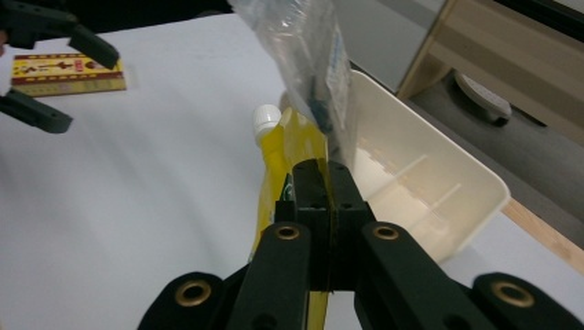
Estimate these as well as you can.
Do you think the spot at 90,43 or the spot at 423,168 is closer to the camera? The spot at 90,43
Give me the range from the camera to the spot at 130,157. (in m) ~0.344 m
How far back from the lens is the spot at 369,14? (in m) ~1.461 m
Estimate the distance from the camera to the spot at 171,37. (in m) ~0.519 m
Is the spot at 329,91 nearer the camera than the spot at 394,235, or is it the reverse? The spot at 394,235
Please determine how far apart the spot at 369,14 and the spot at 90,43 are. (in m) ~1.455 m
